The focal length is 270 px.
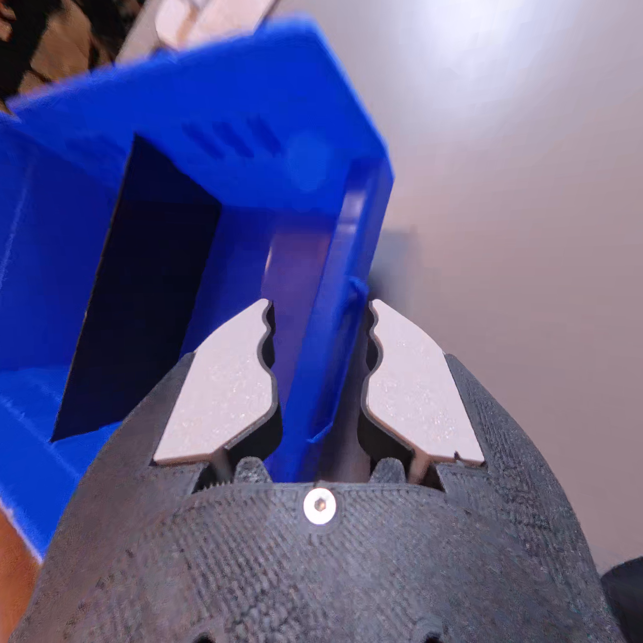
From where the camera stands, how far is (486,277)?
145mm

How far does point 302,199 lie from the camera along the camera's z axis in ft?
0.59

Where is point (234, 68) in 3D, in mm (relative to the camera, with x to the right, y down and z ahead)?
(-34, -98, 104)

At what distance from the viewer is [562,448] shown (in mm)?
124

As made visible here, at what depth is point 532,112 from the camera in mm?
145

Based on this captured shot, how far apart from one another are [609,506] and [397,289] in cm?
13.4

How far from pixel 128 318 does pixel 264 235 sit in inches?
4.39

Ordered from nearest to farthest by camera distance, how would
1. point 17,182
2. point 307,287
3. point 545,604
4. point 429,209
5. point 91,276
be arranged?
point 545,604
point 429,209
point 307,287
point 17,182
point 91,276

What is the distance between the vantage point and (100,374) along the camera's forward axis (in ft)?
0.59

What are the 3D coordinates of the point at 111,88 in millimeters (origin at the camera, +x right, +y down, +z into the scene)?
(-106, -118, 136)

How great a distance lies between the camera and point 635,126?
0.13m

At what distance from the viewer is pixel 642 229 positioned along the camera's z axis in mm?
121

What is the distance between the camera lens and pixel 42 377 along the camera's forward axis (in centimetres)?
23.6

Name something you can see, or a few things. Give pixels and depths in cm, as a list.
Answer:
- blue bin [195, 115]: 13.6 cm
- dark divider [146, 288]: 19.1 cm

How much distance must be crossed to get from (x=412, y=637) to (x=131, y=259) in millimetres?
214

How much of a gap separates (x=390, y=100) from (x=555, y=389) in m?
0.20

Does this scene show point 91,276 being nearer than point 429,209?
No

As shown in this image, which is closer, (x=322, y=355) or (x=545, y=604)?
(x=545, y=604)
